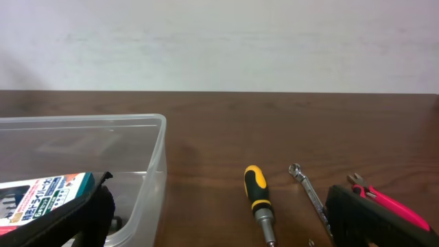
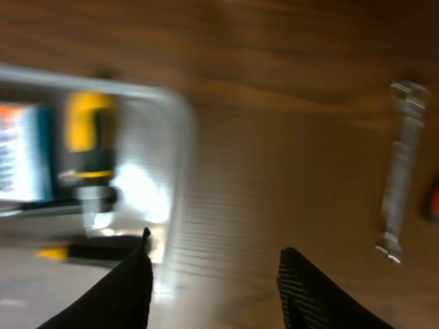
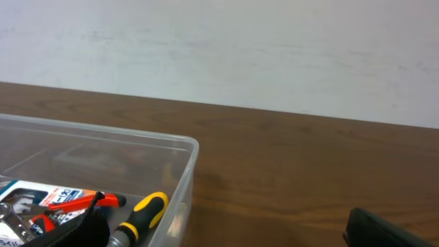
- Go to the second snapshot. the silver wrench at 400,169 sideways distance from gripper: Right by 16.9 centimeters
